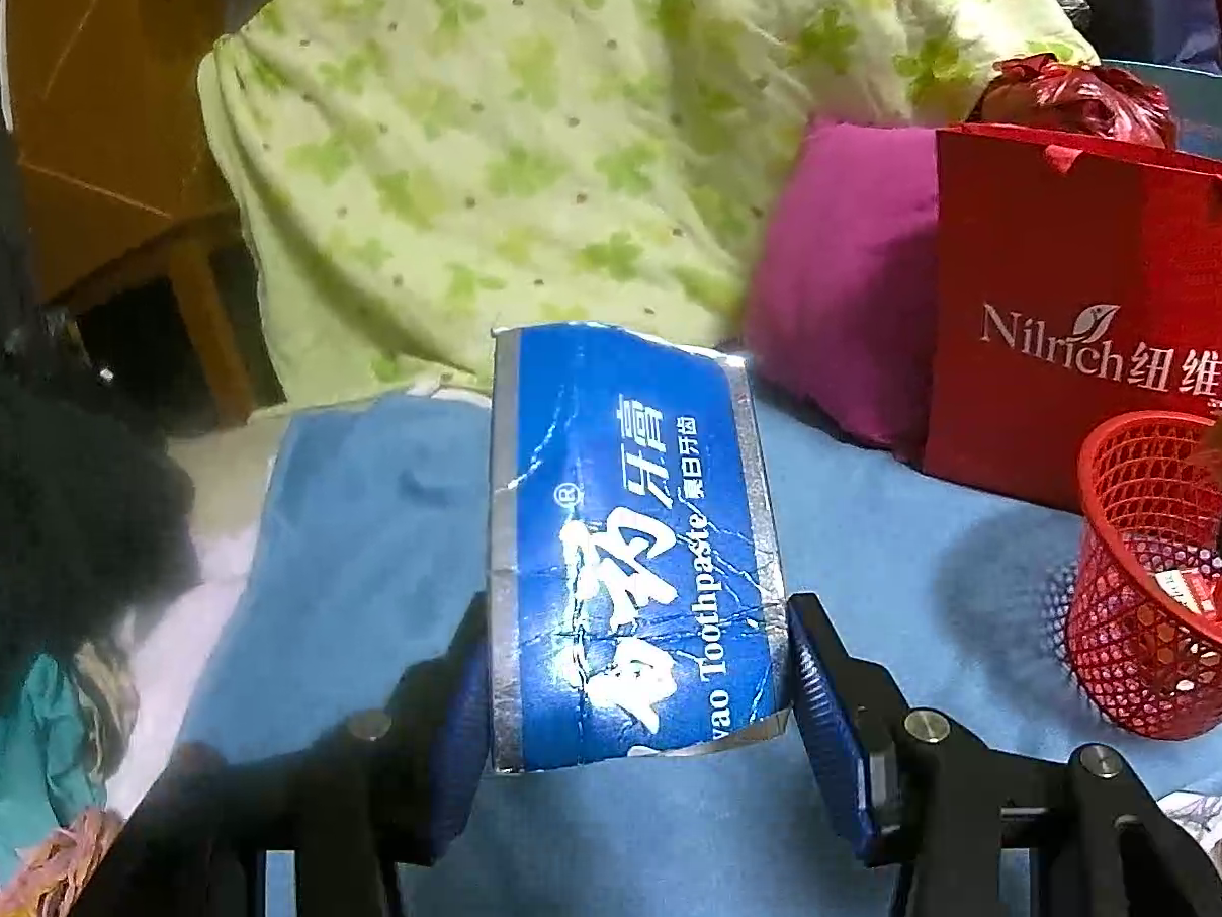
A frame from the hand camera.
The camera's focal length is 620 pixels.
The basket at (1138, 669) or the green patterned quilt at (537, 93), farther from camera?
the green patterned quilt

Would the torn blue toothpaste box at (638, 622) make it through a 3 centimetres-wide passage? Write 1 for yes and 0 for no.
0

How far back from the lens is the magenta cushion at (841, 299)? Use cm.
approximately 60.9 centimetres

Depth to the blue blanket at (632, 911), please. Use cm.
approximately 27.0 centimetres

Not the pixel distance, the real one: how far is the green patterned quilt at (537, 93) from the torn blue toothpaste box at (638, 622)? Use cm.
approximately 110.2 centimetres

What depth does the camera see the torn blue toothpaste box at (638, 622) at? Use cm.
approximately 10.3 centimetres

